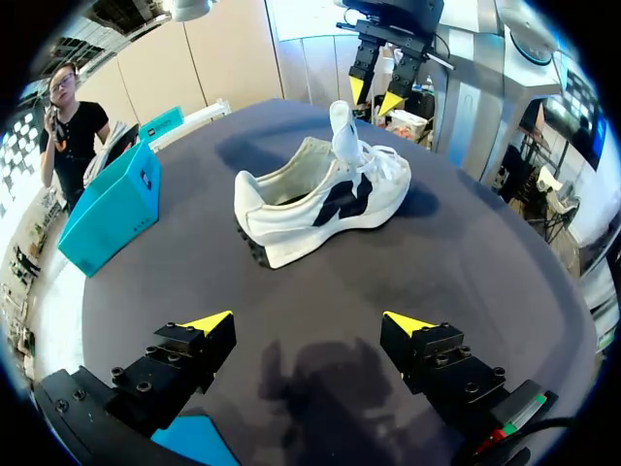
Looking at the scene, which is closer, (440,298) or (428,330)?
(428,330)

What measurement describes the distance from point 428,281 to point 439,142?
0.739 m

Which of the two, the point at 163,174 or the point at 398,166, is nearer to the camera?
the point at 398,166

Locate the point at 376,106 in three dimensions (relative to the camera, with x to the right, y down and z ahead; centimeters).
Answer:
(85.7, -165.8, 211.3)

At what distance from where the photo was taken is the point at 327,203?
0.779 ft

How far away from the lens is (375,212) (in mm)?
276

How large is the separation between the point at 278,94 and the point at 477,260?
232.7 cm

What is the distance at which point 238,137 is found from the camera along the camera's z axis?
1.940 ft

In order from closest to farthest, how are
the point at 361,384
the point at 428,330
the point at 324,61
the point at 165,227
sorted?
the point at 428,330 < the point at 361,384 < the point at 165,227 < the point at 324,61

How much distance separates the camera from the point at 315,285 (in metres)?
0.250

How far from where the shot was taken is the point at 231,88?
1.589 metres

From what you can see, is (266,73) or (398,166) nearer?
(398,166)

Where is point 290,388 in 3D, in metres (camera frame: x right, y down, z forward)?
(-0.020, 0.160, 0.174)

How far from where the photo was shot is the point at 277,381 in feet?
0.593

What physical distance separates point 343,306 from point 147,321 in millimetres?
303

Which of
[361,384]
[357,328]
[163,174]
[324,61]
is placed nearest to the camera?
[361,384]

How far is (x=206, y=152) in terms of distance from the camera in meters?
0.561

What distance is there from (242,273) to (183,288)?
4.01 inches

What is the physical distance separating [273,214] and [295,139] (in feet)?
1.254

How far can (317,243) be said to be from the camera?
0.897 feet

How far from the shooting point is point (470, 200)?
308 millimetres

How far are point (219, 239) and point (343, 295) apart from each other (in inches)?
8.48

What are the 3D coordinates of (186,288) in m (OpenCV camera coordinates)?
(-0.185, 0.078, 0.265)
